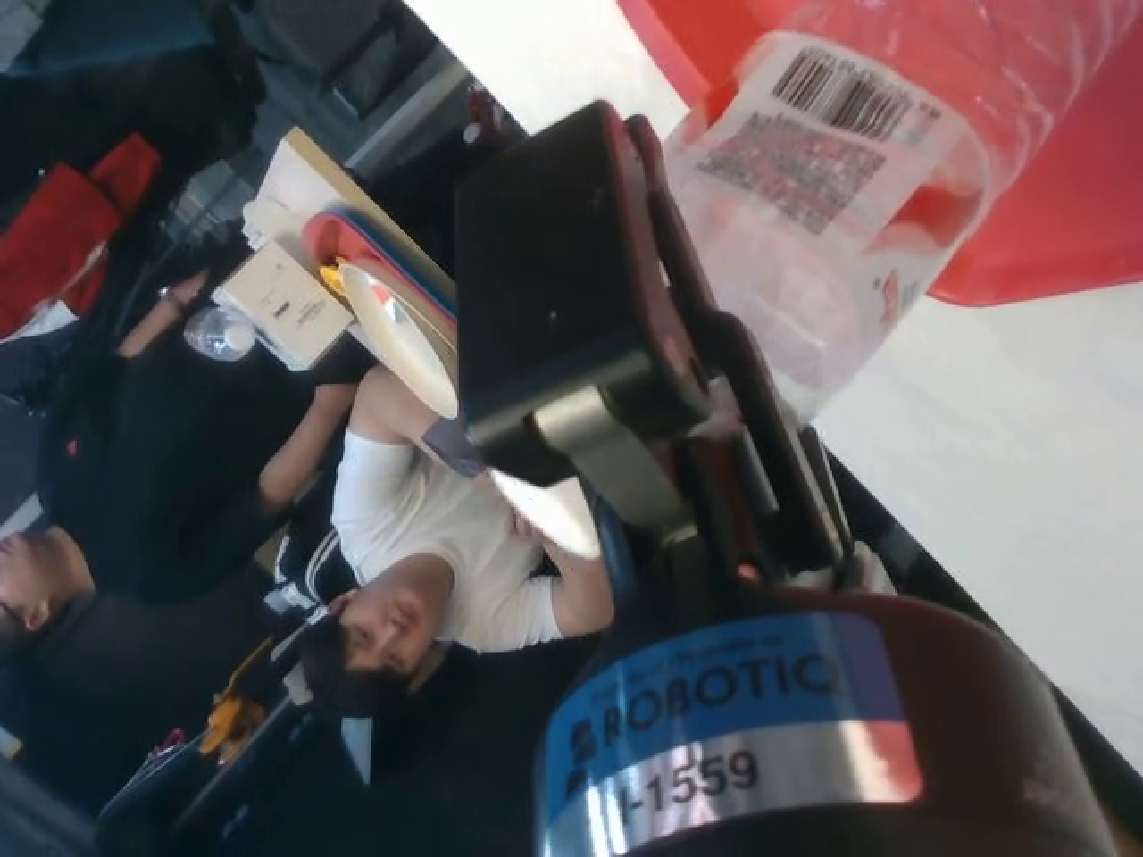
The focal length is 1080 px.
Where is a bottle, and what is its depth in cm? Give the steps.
Location: (216, 331)
Endpoints: (209, 355), (231, 311)
Span in the image = sqrt((231 - 209)**2 + (355 - 311)**2) = 49 px
True span ~ 6.6 cm
Depth = focal length * true span / span in the image = 1080 * 6.6 / 49 = 145.5 cm
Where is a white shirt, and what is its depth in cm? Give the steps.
Location: (402, 507)
Endpoints: (335, 494), (552, 608)
Span in the image = sqrt((552 - 335)**2 + (608 - 494)**2) = 245 px
True span ~ 43.8 cm
Depth = focal length * true span / span in the image = 1080 * 43.8 / 245 = 193.1 cm
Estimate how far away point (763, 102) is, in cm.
23.4
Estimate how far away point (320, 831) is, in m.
3.715
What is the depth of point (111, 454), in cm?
211.4
